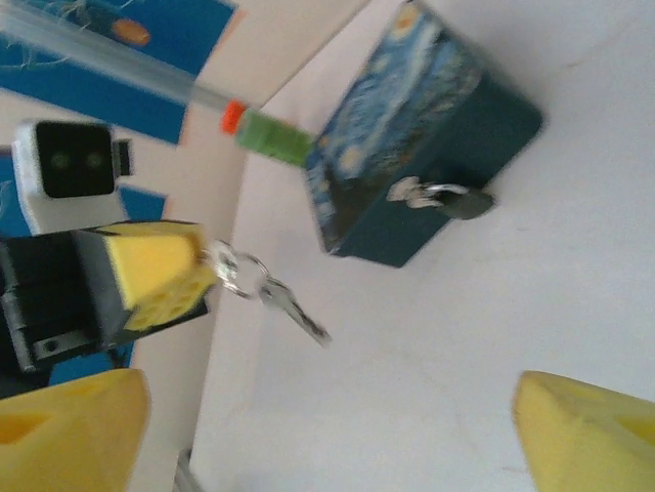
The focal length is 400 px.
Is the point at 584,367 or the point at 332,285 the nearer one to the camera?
the point at 584,367

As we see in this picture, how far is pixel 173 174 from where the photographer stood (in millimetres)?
821

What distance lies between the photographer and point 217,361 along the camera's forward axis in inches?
28.55

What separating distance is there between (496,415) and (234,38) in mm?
690

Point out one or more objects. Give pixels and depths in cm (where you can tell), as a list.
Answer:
- key (298, 311)
- padlock (467, 203): 28.1 cm
- blue starry tin (409, 154): 26.2 cm
- small ring (242, 275)

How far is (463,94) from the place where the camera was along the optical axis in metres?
0.23

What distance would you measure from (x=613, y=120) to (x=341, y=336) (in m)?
0.29

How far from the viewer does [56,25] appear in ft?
2.32

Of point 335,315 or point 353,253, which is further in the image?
point 335,315

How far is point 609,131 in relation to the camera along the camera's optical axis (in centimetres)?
23.0

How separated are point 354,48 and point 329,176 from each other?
27.8 cm

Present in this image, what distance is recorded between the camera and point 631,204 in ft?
0.69

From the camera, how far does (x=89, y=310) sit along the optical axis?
209mm

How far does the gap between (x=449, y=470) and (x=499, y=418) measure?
56 millimetres

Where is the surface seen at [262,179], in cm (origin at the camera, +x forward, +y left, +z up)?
(73.7, 11.5, 12.1)

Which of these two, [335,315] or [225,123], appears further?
[225,123]

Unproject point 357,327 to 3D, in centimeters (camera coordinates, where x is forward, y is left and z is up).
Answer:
(39.1, -3.1, -7.9)

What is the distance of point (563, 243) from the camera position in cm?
23.9
